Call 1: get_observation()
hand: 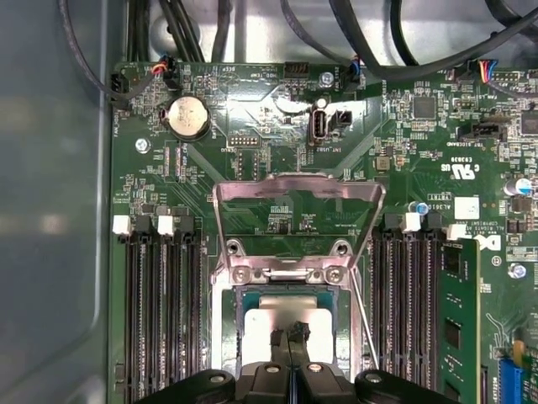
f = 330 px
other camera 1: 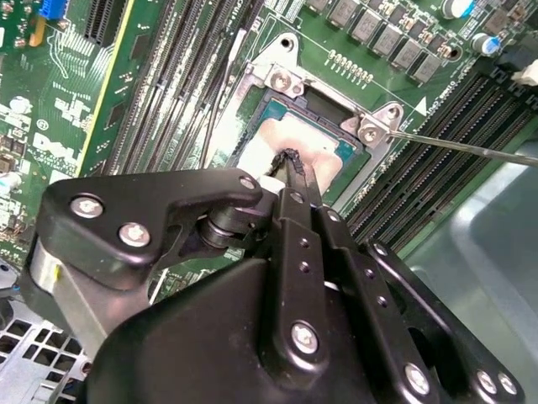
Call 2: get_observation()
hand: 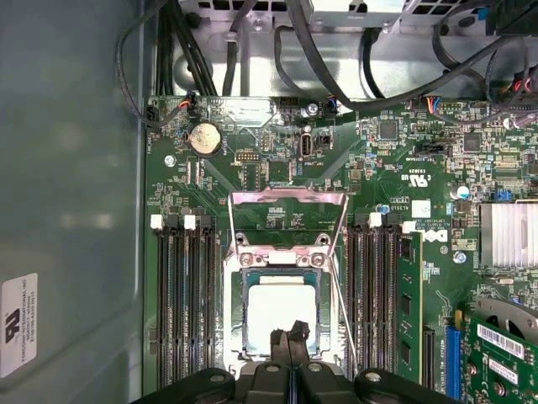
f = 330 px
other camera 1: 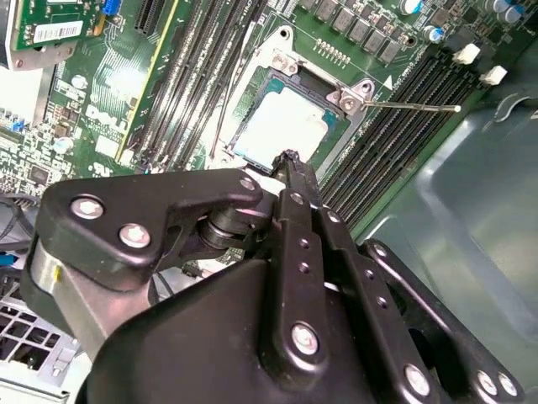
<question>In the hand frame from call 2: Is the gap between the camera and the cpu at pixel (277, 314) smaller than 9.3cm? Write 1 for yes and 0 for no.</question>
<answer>0</answer>
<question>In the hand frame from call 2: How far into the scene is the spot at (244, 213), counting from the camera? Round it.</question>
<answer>22cm.</answer>
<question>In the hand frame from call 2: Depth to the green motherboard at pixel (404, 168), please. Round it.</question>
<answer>23cm.</answer>
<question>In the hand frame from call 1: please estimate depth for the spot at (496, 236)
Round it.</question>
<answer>18cm.</answer>
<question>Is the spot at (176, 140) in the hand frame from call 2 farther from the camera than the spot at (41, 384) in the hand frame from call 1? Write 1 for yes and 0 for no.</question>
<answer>1</answer>
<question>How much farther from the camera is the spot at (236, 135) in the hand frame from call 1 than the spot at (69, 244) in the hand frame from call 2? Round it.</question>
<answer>3cm.</answer>
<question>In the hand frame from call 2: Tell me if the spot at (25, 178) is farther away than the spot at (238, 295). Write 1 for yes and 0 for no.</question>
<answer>0</answer>
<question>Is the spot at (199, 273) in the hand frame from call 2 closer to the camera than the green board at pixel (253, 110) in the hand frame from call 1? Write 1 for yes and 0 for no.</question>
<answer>0</answer>
